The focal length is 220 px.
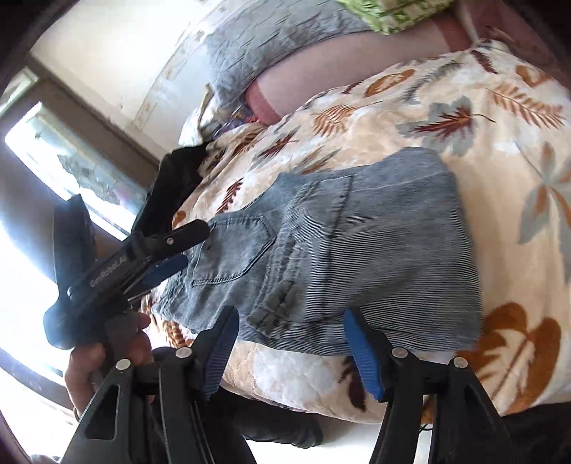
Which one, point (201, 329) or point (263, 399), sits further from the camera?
point (201, 329)

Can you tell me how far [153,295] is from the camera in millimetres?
464

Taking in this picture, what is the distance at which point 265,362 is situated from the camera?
20.0cm

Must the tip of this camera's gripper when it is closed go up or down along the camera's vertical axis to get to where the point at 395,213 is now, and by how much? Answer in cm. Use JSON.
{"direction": "up", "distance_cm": 6.6}

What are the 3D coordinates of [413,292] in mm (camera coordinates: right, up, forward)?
(77, -25, 119)

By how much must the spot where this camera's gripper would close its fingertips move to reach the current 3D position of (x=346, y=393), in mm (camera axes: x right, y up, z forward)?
(44, -74, 13)

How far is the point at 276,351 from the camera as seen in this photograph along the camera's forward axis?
197 millimetres

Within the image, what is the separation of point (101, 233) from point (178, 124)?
770 mm

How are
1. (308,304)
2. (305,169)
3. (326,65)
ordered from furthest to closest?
(326,65)
(305,169)
(308,304)

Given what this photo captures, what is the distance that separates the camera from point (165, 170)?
646mm

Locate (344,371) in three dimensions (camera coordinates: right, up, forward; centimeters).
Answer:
(4.3, -9.4, 15.0)

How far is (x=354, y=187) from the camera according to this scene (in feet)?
0.679

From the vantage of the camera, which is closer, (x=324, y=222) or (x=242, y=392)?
(x=324, y=222)

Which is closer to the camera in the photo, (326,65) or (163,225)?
(326,65)

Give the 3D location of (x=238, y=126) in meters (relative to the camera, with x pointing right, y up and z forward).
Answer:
(-0.189, 0.465, 0.707)

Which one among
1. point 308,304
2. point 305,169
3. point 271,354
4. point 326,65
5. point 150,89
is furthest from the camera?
point 150,89

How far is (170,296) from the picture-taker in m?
0.317

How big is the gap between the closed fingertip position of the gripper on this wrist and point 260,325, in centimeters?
7.2

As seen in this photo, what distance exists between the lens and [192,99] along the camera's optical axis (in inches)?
34.49

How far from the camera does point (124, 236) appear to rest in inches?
38.31

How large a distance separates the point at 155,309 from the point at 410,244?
378 mm

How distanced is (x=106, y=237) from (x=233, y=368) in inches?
44.73

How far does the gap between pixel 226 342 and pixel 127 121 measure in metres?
1.624

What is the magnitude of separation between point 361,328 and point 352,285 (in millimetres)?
57

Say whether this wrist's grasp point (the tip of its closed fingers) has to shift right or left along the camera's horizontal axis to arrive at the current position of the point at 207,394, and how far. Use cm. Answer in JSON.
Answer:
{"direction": "left", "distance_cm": 3.0}

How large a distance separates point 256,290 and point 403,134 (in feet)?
0.882

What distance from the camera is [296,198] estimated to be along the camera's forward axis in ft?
0.789
